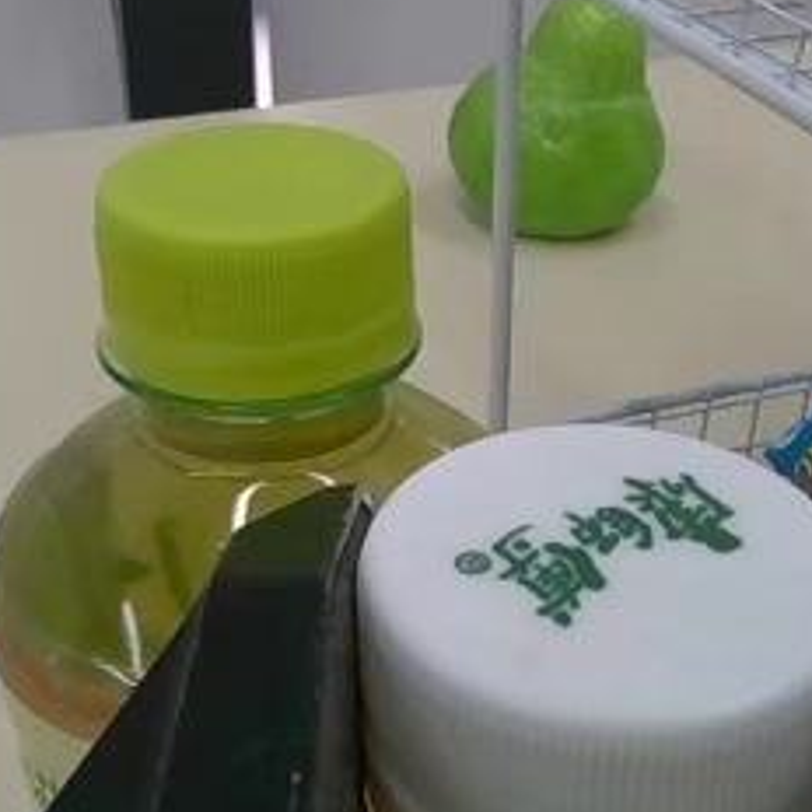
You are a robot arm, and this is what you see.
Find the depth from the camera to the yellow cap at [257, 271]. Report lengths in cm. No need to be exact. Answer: 12 cm
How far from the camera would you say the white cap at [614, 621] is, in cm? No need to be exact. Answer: 8 cm
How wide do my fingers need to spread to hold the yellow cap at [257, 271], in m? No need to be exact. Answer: 0.03 m
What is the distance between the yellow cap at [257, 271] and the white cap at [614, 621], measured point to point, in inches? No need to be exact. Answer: 2 in
